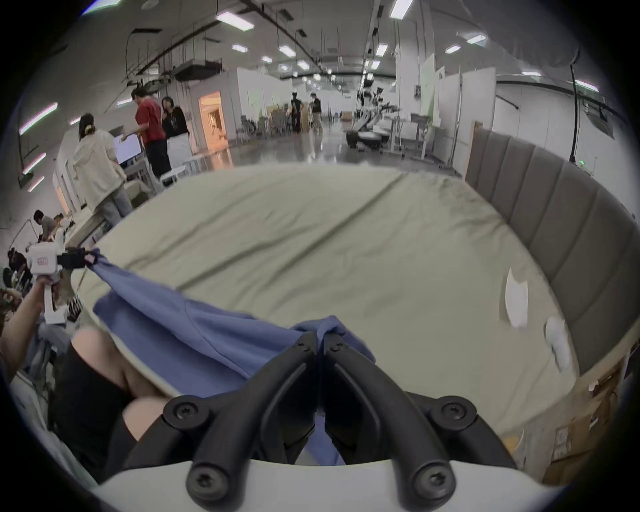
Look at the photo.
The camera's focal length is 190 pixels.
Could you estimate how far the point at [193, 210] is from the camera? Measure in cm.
63.3
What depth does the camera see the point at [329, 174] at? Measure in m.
0.832
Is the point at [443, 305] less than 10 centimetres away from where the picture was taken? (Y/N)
N
